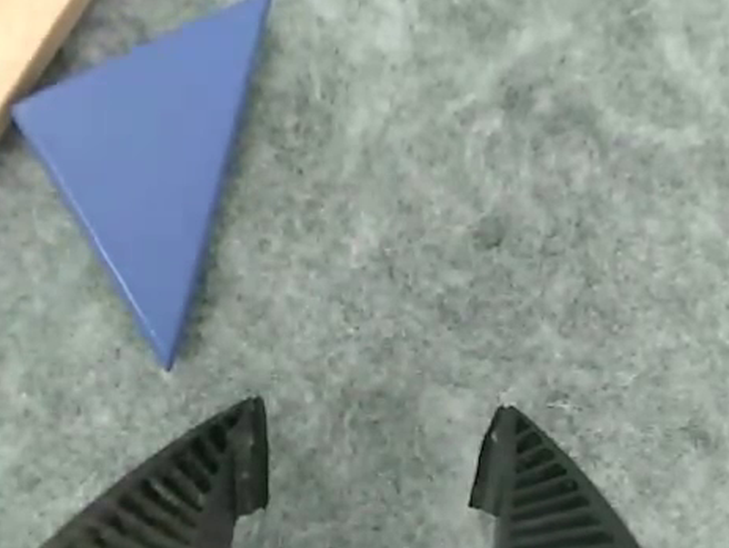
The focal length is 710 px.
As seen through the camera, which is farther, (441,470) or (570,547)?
(441,470)

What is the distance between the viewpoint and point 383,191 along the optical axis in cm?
13.5

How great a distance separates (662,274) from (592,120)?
0.035 m

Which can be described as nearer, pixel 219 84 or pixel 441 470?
pixel 219 84

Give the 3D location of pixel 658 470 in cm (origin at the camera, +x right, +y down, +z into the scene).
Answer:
(6.0, 4.0, 15.2)

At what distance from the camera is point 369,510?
13.3 cm

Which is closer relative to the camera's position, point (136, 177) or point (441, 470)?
point (136, 177)

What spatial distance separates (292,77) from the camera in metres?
0.131

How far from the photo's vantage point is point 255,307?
0.128 meters

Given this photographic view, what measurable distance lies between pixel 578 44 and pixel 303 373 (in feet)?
0.277

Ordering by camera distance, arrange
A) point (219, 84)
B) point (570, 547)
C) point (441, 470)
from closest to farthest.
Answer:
point (570, 547) < point (219, 84) < point (441, 470)

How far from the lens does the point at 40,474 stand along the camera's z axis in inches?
4.57

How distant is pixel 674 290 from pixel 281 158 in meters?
0.086

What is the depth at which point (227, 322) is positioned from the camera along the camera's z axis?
126 millimetres

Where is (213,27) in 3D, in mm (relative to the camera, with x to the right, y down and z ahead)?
(-25, -40, 117)

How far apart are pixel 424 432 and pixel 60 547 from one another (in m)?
0.072

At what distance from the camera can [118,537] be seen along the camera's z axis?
3.40 inches

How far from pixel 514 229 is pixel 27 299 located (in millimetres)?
91

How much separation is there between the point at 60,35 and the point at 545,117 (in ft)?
0.296

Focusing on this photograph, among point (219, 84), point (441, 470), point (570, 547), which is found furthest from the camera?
point (441, 470)

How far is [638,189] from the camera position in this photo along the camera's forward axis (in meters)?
0.152

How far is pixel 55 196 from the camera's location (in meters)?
0.118

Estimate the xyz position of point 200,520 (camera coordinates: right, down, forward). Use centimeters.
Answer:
(-2.1, 3.2, 9.1)
